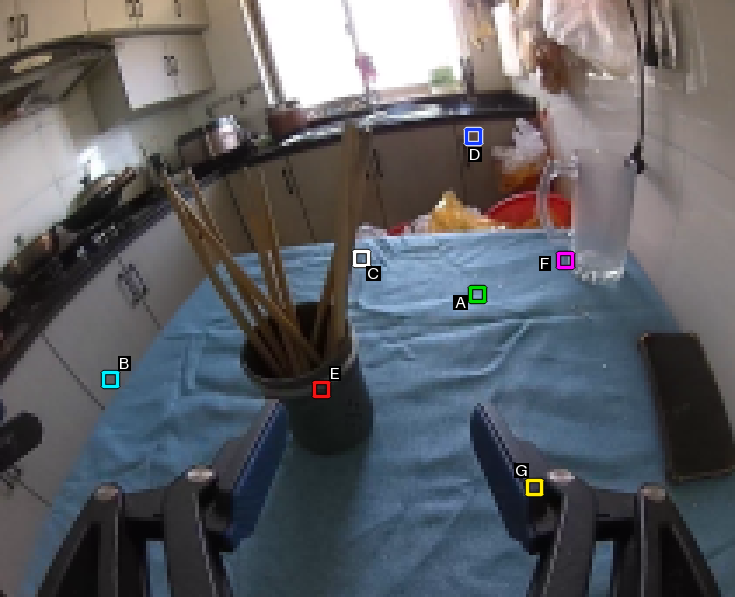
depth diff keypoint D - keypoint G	1151 mm.
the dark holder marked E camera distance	216 mm.
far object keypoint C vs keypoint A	Keypoint C.
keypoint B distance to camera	875 mm.
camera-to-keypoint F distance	407 mm.
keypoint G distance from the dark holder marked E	166 mm.
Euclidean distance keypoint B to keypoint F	1249 mm.
